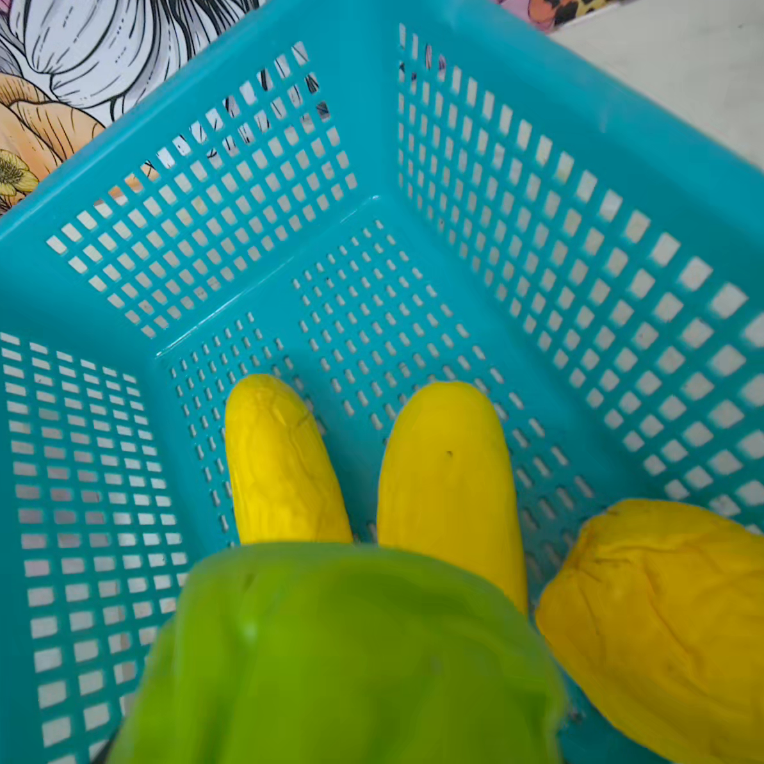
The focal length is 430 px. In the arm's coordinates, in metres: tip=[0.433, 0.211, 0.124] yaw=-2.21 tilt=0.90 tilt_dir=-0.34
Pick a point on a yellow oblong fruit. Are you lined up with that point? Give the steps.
Yellow oblong fruit: at (449, 519)
Spot straight below the gripper: (410, 620)
Gap right in the image: about 0.025 m
Gap up in the image: about 0.033 m
Image right, in the arm's axes = (cos(yaw), sin(yaw)) = (cos(-2.21), sin(-2.21)) = (-0.597, -0.803)
Image up, in the arm's axes = (-sin(yaw), cos(yaw)) = (0.803, -0.597)
Move = gap right * image right + gap up * image up = 0.025 * (-0.597, -0.803) + 0.033 * (0.803, -0.597) = (0.012, -0.040) m
Target = tip + move = (0.433, 0.211) + (0.012, -0.040) = (0.445, 0.171) m
Length of the move = sqrt(0.012^2 + (-0.040)^2) = 0.042 m
Lined up (within 0.02 m)? 0.042 >= 0.02, so no
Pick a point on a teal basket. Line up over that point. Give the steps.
Teal basket: at (389, 203)
Spot straight below the gripper: (410, 620)
Gap right in the image: about 0.005 m, ignoring height (the point only appears left of the landing spot because of the viewpoint)
Gap up in the image: about 0.222 m
Image right, in the arm's axes = (cos(yaw), sin(yaw)) = (cos(-2.21), sin(-2.21)) = (-0.597, -0.803)
Image up, in the arm's axes = (-sin(yaw), cos(yaw)) = (0.803, -0.597)
Move = gap right * image right + gap up * image up = 0.005 * (-0.597, -0.803) + 0.222 * (0.803, -0.597) = (0.175, -0.137) m
Target = tip + move = (0.433, 0.211) + (0.175, -0.137) = (0.608, 0.074) m
Length of the move = sqrt(0.175^2 + (-0.137)^2) = 0.222 m
Lined up to begin with (within 0.02 m)? 0.222 >= 0.02, so no
